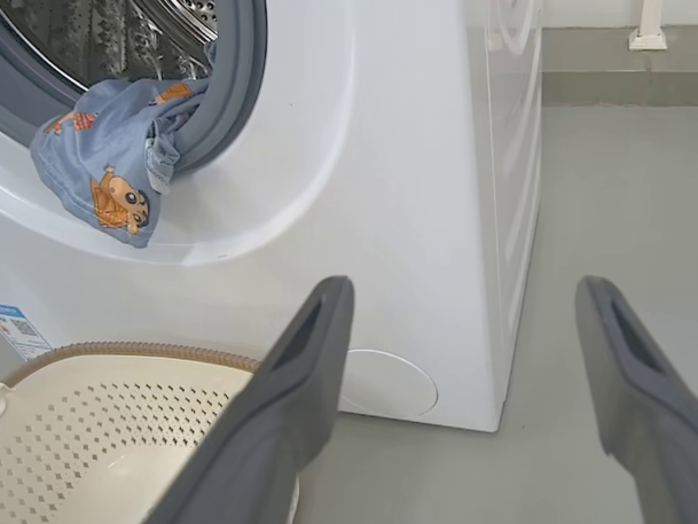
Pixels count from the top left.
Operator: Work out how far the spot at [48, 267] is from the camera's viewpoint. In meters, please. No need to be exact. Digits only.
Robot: 0.56
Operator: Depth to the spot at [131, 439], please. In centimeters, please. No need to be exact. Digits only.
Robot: 62
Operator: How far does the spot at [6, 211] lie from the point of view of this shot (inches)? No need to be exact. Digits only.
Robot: 21
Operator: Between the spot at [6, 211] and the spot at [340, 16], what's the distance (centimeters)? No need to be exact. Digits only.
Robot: 37
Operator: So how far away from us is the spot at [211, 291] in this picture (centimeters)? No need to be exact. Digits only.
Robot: 50
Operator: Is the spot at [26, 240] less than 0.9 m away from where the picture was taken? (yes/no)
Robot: yes
